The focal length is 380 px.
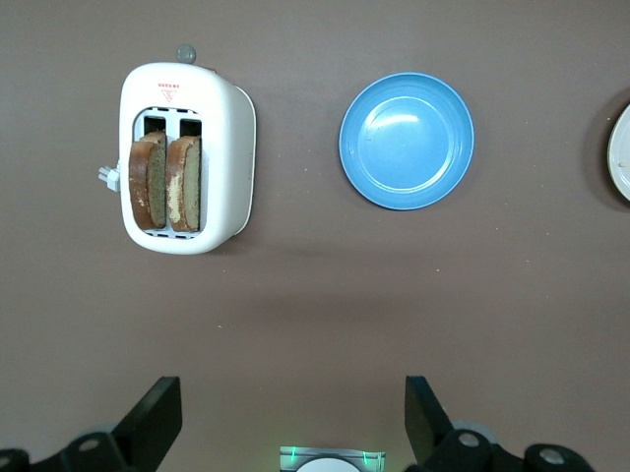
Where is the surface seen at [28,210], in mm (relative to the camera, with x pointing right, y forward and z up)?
(-475, 619, 48)

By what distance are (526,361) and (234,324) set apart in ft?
1.67

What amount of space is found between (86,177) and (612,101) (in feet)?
2.69

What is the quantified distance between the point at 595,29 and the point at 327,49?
0.39 meters

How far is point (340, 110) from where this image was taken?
0.58 m

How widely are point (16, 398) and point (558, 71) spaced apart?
1066mm

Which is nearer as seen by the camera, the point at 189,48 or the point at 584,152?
the point at 189,48

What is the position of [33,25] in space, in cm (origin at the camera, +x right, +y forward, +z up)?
(-41.9, 56.0, 31.8)

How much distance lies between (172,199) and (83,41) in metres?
0.36

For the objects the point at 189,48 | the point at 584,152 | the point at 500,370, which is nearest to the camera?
the point at 189,48

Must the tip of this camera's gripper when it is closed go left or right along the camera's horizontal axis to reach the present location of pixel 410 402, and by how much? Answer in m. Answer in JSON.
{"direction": "right", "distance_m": 0.045}

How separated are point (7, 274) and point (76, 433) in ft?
1.05

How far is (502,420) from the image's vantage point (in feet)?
2.25

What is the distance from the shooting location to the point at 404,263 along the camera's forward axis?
625 mm

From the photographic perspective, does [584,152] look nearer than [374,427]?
Yes

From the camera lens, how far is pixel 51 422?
27.70 inches

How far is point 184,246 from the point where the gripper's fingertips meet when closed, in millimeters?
337

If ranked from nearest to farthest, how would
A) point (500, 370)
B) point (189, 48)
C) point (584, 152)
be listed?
1. point (189, 48)
2. point (584, 152)
3. point (500, 370)

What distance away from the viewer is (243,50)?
22.10 inches

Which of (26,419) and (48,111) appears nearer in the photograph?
(48,111)

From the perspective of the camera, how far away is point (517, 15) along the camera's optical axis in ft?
1.78

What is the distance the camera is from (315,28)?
0.55 metres

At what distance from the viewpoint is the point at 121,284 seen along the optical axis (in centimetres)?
64.3

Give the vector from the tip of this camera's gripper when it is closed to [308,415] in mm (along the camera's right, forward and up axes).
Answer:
(-7, 525, -256)

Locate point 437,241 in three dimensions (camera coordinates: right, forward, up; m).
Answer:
(0.193, 0.616, -0.002)

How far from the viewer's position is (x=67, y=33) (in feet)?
1.84

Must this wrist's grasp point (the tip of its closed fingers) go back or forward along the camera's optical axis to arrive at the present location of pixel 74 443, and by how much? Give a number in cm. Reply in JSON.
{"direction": "back", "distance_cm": 6.0}
